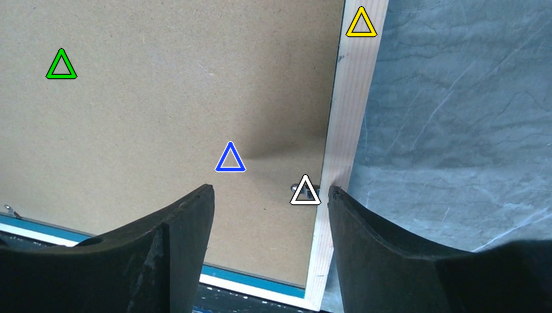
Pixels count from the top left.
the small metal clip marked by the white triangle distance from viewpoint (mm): 176
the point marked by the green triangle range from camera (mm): 164
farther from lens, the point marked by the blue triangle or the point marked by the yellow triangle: point marked by the blue triangle
